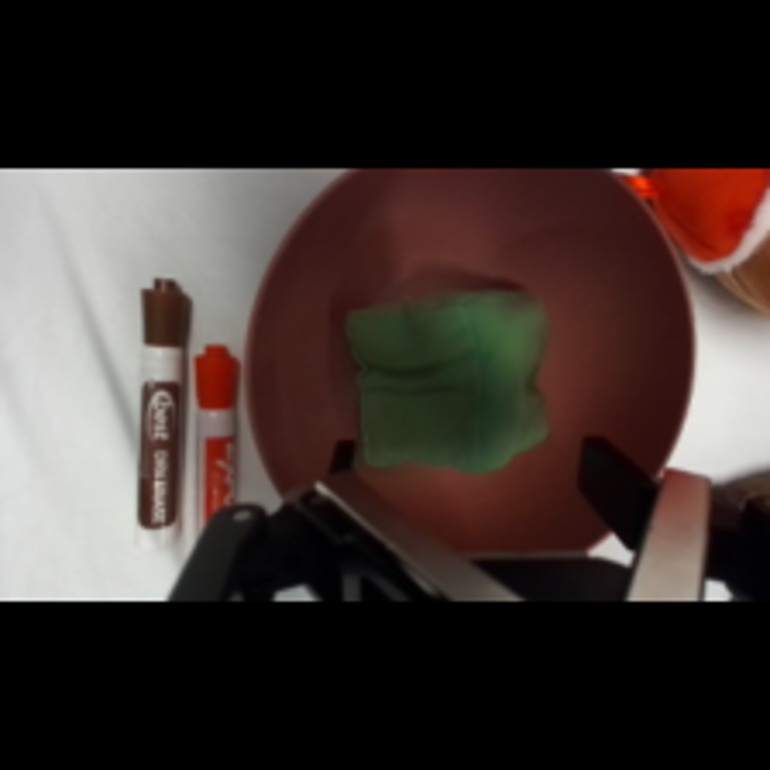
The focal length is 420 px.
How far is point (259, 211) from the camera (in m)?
0.193
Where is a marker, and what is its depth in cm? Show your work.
Location: (166, 311)
Edge pixels: (162, 545), (167, 280)
Apparent size = √((167 − 162)² + (545 − 280)²) = 265 px
Actual size ≈ 12.2 cm
Distance from the camera = focal length × actual size ÷ apparent size = 420 × 12.2 ÷ 265 = 19.3 cm
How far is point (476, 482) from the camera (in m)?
0.217
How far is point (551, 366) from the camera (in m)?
0.213
